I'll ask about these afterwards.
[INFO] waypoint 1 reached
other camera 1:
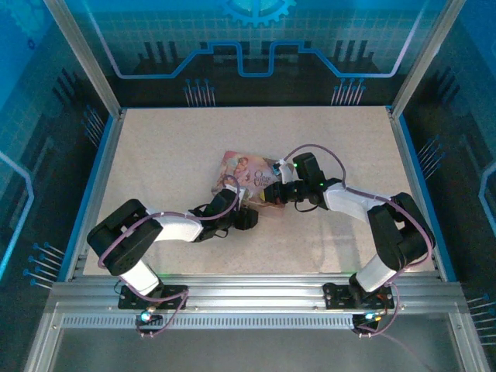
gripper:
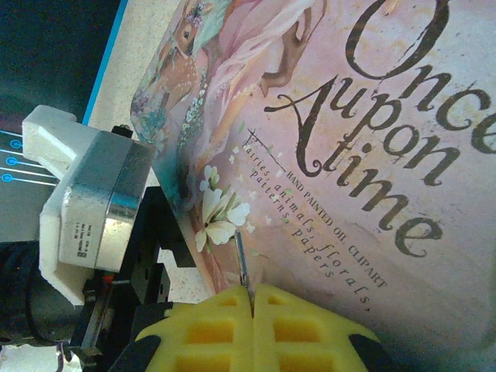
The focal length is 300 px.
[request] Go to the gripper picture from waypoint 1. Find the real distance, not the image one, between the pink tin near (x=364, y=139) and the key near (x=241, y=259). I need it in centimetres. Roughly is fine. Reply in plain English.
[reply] The pink tin near (x=364, y=139) and the key near (x=241, y=259) sit about 6 cm from each other.
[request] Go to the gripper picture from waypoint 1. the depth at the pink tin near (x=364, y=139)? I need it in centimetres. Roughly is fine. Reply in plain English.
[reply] In camera coordinates, the pink tin near (x=364, y=139) has a depth of 9 cm.
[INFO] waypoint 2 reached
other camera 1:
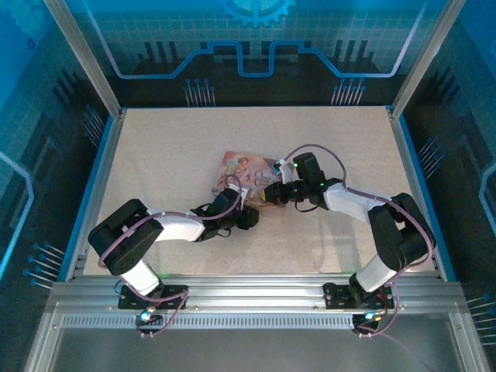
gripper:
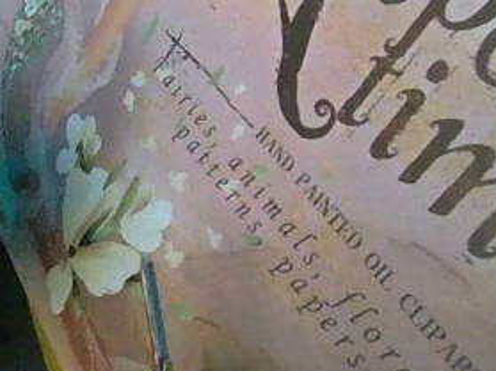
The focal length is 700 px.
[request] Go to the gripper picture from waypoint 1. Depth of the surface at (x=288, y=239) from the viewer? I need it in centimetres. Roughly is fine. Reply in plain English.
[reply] The z-distance from the camera to the surface at (x=288, y=239) is 10 cm.
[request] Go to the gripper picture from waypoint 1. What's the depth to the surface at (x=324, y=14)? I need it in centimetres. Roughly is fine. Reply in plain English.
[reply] From the lens, the surface at (x=324, y=14) is about 10 cm away.
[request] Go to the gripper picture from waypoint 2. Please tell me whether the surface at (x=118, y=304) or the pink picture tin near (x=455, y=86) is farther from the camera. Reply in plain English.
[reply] Comparing the pink picture tin near (x=455, y=86) and the surface at (x=118, y=304), the more distant object is the surface at (x=118, y=304).
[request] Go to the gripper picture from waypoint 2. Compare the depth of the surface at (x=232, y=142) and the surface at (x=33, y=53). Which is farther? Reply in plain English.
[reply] As for the surface at (x=232, y=142) and the surface at (x=33, y=53), the farther away is the surface at (x=33, y=53).
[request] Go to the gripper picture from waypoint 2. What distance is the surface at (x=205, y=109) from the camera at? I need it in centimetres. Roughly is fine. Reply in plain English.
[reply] In camera coordinates, the surface at (x=205, y=109) has a depth of 11 cm.
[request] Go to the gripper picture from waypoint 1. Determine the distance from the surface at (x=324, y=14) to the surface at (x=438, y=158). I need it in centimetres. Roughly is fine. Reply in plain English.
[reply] In the real scene, the surface at (x=324, y=14) and the surface at (x=438, y=158) are separated by 6 cm, point to point.
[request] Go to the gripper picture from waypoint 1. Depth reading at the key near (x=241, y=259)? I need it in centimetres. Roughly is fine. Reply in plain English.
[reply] In camera coordinates, the key near (x=241, y=259) has a depth of 11 cm.
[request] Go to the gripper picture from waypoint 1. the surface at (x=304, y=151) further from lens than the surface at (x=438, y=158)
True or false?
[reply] True.
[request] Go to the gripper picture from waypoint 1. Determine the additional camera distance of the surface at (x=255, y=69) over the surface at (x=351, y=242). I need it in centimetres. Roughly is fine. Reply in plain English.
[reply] Behind the surface at (x=351, y=242), at a greater camera distance, sits the surface at (x=255, y=69), by 4 cm.
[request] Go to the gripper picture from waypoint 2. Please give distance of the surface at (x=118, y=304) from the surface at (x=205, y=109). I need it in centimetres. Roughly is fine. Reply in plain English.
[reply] The distance from the surface at (x=118, y=304) to the surface at (x=205, y=109) is 4 cm.
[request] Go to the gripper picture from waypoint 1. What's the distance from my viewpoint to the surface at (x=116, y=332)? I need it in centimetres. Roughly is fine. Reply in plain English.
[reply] Relative to the camera, the surface at (x=116, y=332) sits at a depth of 14 cm.
